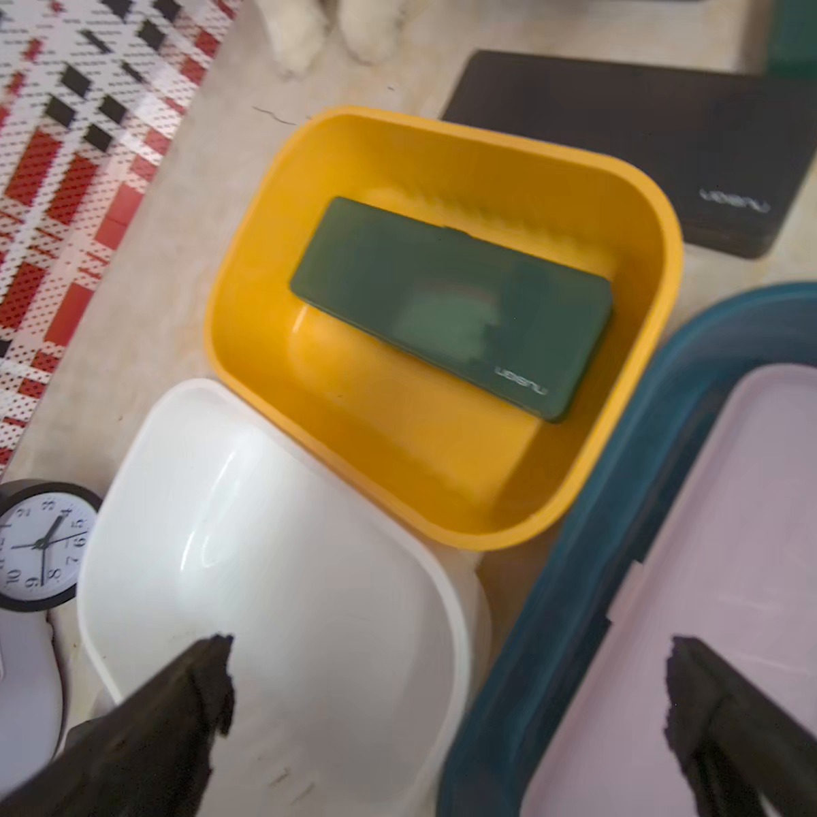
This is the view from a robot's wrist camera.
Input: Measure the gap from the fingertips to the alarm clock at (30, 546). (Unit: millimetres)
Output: approx. 381 millimetres
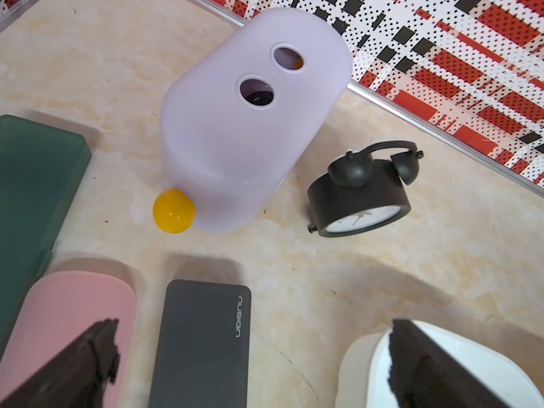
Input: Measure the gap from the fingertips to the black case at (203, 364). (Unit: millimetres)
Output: approx. 147 millimetres
